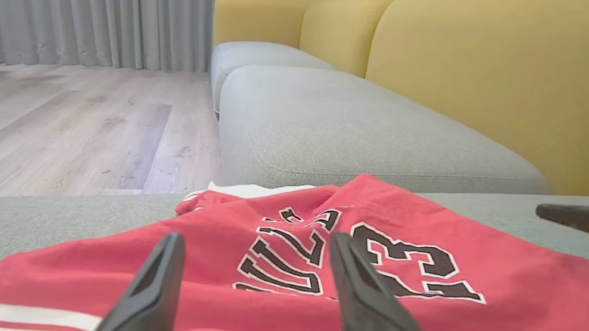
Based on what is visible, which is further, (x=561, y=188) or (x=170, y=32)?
(x=170, y=32)

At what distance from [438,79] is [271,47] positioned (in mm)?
1347

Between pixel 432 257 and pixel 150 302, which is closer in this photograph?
pixel 150 302

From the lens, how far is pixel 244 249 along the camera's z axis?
0.786 feet

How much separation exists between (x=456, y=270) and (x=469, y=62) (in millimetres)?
897

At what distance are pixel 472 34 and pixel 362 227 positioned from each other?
3.042ft

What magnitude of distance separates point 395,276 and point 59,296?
0.701ft

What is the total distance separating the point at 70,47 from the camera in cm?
317.3

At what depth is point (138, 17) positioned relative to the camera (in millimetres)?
3221

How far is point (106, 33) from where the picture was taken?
3.207 meters

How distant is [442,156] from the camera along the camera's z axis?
0.679 metres

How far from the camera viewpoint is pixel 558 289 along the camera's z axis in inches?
9.22

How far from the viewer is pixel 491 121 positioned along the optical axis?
926 mm

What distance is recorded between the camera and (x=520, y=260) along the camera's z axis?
27.1 cm

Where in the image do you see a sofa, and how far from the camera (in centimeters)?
[526, 78], 85.0 centimeters

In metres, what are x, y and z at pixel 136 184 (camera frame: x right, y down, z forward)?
(-0.530, 0.063, 1.202)

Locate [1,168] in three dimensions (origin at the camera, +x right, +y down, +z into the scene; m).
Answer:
(-1.024, 0.001, 1.195)

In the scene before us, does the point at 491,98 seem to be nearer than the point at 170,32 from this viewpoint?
Yes
